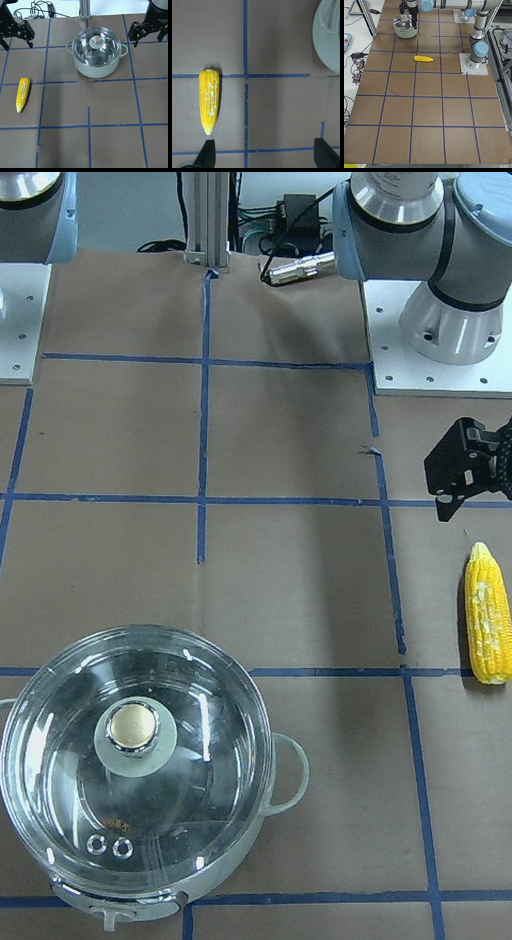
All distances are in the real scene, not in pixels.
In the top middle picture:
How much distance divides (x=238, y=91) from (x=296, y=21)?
244 mm

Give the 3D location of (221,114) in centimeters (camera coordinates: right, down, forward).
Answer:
(-10.2, 9.1, 47.3)

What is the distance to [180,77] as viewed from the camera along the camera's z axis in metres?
0.44

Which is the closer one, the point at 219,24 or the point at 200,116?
the point at 219,24

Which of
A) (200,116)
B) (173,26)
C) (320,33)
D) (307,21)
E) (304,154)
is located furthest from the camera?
(304,154)

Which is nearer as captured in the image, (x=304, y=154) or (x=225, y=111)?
(x=225, y=111)

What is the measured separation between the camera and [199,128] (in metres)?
0.48

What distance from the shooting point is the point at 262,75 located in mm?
456

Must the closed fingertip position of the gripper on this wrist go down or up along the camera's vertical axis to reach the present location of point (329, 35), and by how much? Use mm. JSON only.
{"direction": "up", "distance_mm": 158}

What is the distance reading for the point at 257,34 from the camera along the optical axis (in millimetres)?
430

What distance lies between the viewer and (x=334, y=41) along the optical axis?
13.02 inches

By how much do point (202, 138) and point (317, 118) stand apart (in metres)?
0.35

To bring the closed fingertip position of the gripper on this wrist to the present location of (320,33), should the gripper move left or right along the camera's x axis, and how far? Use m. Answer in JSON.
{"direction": "right", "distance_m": 0.136}

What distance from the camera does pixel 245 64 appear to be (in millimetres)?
445

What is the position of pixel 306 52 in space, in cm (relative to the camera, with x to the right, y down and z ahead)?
(13.9, -8.7, 45.3)

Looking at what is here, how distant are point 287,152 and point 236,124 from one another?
7.41 inches

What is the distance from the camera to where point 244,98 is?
1.533 feet

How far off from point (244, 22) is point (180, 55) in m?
0.19

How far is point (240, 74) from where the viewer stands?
0.45m

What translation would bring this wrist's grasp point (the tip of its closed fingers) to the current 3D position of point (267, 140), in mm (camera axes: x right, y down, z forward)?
(30, 116, 343)

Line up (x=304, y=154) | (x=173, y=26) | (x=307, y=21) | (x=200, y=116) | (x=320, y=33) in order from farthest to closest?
(x=304, y=154) > (x=200, y=116) > (x=307, y=21) > (x=173, y=26) > (x=320, y=33)

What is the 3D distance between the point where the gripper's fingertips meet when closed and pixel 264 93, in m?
0.31

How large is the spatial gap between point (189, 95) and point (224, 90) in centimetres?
9.8

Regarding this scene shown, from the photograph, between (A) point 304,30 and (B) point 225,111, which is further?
(B) point 225,111

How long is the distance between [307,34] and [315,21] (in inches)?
2.29

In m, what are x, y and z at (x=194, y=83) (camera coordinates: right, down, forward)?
(-0.170, 0.000, 0.444)

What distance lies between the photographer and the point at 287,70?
45.9 cm
